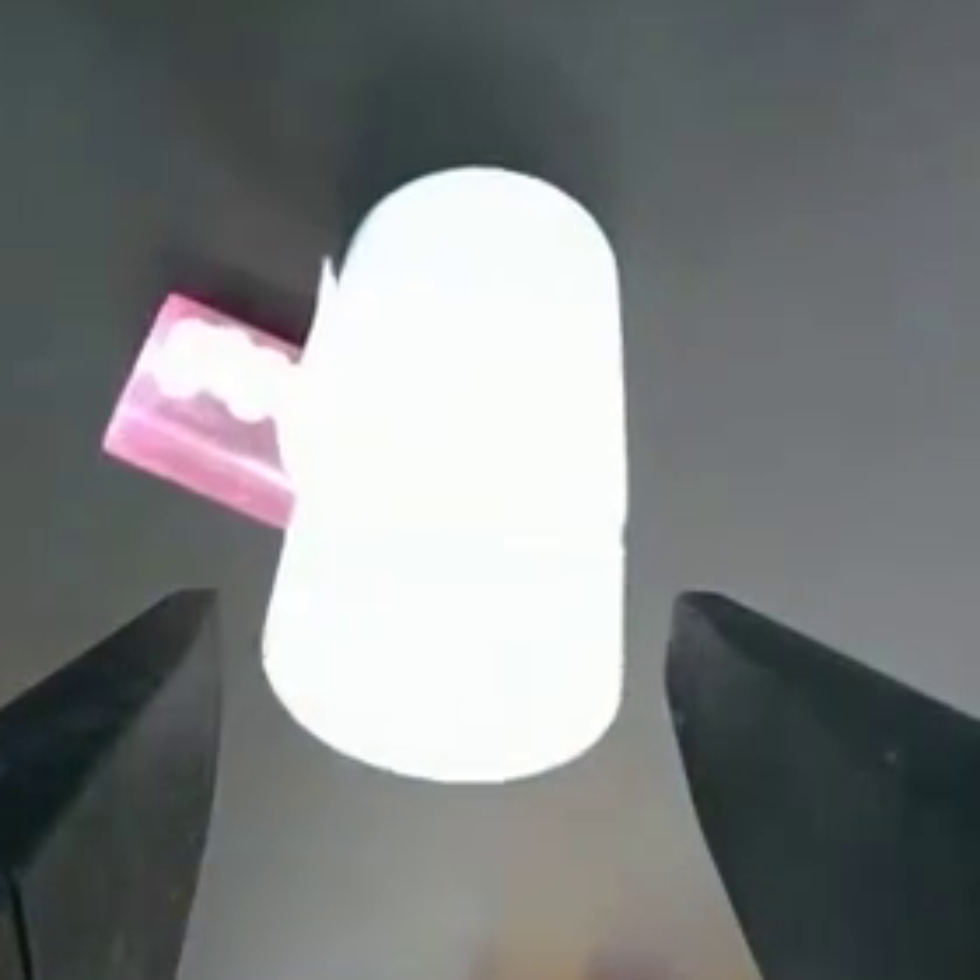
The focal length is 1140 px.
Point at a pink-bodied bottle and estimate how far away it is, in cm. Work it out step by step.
Location: (204, 407)
Opposite edges: (189, 492), (260, 332)
Span in the image = sqrt((260 - 189)**2 + (492 - 332)**2) = 175 px
Real span ~ 2.3 cm
Distance = focal length * real span / span in the image = 1140 * 2.3 / 175 = 15.0 cm
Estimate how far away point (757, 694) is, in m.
0.087
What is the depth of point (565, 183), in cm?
13.3
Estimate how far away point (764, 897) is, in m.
0.087
